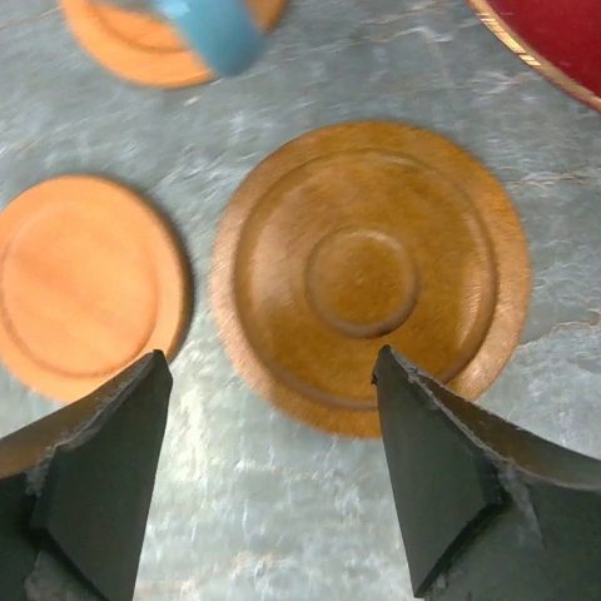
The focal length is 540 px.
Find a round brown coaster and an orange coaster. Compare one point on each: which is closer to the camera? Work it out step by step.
Round brown coaster: at (371, 251), depth ≈ 18.9 cm
Orange coaster: at (83, 274), depth ≈ 21.1 cm
Depths: 18.9 < 21.1
Closer to the camera: round brown coaster
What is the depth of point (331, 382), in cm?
19.3
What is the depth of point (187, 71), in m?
0.195
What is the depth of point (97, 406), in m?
0.103
